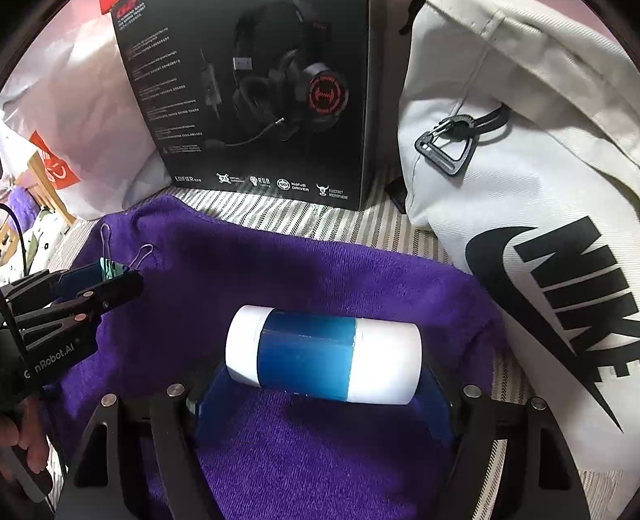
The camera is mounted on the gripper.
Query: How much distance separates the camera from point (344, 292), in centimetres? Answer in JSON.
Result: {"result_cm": 13.9}
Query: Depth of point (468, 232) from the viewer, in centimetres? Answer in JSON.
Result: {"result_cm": 11.8}
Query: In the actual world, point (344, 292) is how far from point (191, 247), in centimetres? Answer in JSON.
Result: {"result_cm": 11.0}
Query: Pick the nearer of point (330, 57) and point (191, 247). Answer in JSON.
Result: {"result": "point (330, 57)"}
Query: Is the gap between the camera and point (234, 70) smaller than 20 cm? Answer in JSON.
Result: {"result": true}
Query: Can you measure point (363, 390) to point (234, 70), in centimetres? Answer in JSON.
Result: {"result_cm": 19.4}
